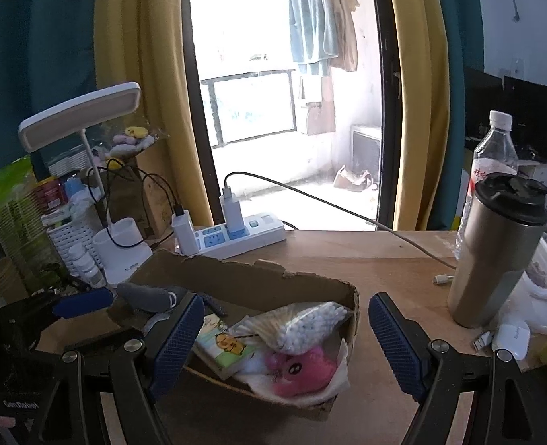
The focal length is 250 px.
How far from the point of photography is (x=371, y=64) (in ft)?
3.810

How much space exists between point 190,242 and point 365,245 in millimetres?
272

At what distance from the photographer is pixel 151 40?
38.1cm

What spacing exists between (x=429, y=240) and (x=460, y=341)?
19.9 centimetres

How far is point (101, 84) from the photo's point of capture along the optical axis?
0.413 meters

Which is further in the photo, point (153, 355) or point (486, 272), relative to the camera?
point (486, 272)

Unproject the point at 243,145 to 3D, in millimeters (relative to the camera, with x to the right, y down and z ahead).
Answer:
(-260, -668, 2071)

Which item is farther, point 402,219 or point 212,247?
point 402,219

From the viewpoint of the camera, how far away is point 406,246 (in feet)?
1.161

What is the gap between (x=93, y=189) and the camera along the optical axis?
0.387 metres

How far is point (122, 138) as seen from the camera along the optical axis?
412 millimetres

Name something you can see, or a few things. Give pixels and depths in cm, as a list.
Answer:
- steel tumbler (495,250): 15.4 cm
- printed tissue pack (225,344): 21.2 cm
- white power strip (237,238): 39.7 cm
- low cardboard box (249,282): 27.4 cm
- pink plush (302,371): 16.8 cm
- grey plush (145,296): 23.8 cm

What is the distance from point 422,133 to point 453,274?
61.2 cm

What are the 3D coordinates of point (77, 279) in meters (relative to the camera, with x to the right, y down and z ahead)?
(-0.373, 0.105, 0.350)

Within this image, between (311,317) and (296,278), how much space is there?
62 mm

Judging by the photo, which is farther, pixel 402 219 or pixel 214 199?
pixel 402 219

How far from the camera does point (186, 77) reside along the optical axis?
0.598 meters

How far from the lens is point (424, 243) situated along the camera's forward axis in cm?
35.2
